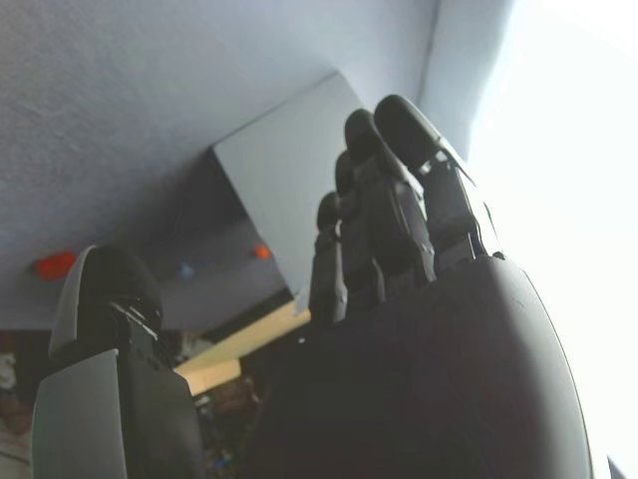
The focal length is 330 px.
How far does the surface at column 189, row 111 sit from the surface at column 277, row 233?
11.9 cm
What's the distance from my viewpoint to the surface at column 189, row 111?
26.4 cm
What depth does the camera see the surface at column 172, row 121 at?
26.4 cm
